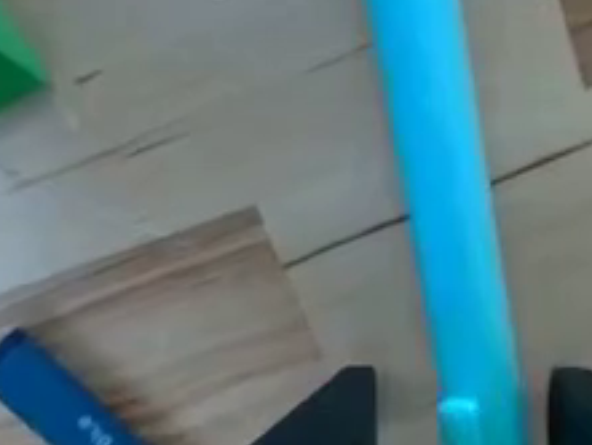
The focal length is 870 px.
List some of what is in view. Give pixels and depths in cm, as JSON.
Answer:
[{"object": "light blue pen", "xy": [435, 172], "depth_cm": 9.2}]

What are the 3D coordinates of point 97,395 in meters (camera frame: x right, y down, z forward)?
(-0.025, 0.023, 0.116)

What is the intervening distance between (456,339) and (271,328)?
23mm

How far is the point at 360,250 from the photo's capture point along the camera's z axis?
0.102 meters

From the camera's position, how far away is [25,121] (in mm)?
104

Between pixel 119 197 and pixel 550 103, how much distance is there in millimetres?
51

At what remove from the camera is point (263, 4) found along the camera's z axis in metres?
0.095

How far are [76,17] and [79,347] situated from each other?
1.62 inches

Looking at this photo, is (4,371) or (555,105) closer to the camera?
(555,105)

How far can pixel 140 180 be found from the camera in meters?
0.104

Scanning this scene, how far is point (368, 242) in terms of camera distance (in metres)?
0.102

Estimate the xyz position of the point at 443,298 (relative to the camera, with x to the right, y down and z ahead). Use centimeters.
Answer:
(1.7, 0.9, 9.7)

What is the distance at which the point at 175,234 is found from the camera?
106 millimetres

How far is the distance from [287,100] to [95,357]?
0.043 m

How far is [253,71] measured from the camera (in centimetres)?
9.7

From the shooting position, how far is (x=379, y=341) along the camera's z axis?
4.17 inches
